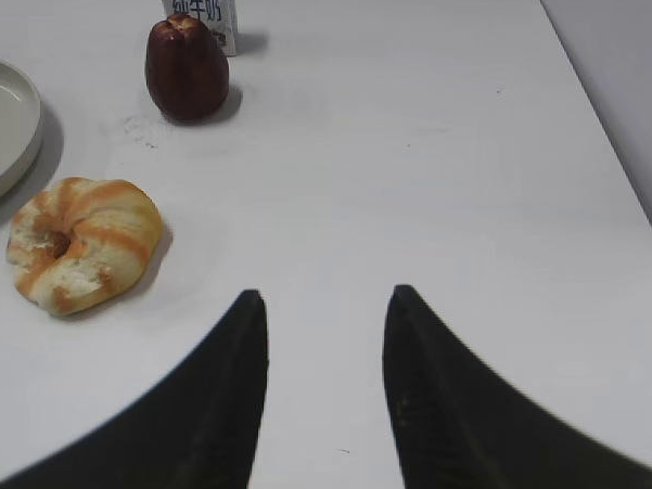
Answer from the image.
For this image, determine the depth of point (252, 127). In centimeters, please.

45.7 cm.

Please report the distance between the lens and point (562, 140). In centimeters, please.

44.2 cm.

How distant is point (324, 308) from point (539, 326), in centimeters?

13.9 cm.

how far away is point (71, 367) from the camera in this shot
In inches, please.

12.9 in.

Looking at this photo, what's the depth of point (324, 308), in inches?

13.9 in.

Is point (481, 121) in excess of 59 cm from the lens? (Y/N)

N.

